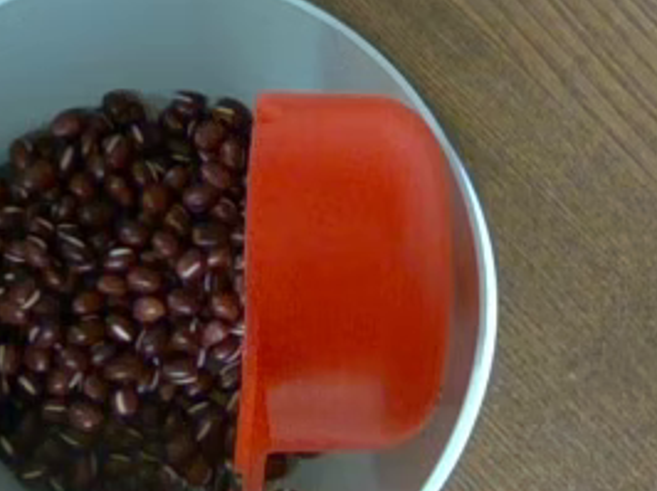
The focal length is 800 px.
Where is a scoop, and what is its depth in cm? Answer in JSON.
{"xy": [347, 186], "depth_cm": 10.8}
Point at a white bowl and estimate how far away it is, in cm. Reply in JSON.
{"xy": [149, 28], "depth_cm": 16.4}
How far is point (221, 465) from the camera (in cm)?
17.0
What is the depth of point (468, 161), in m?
0.235
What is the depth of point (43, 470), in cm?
16.6
